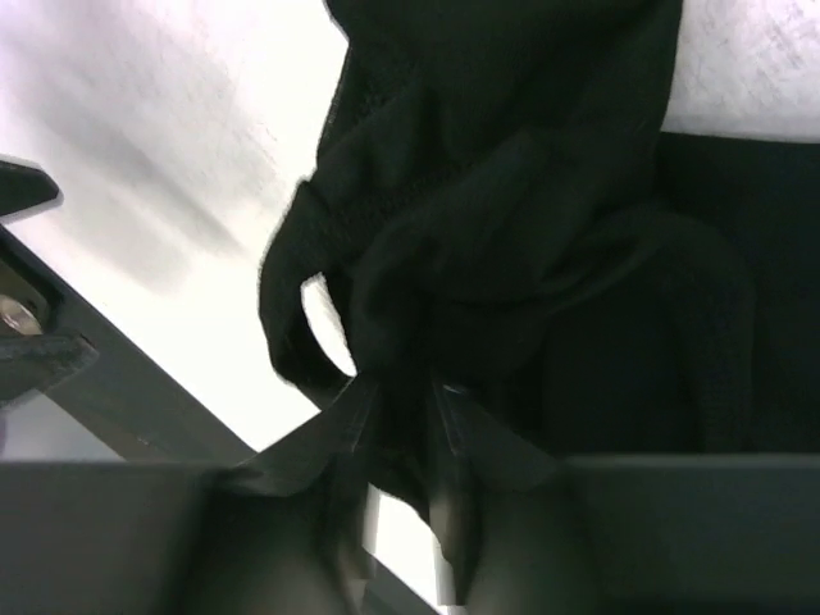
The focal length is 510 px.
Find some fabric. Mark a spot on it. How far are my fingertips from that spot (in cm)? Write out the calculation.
Where the fingertips would meet: at (397, 369), depth ≈ 14.9 cm
Fabric: at (496, 221), depth ≈ 12.2 cm
Forward = object depth − fingertip depth = 12.2 − 14.9 = -2.7 cm
Right of the fingertips ≈ 2.4 cm
Down from the fingertips ≈ -3.9 cm
Total distance = √(forward² + right² + down²) = √((-2.7)² + 2.4² + (-3.9)²) = 5.3 cm
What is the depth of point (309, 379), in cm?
16.9
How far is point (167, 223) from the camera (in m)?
0.224
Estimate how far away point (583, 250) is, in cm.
12.3
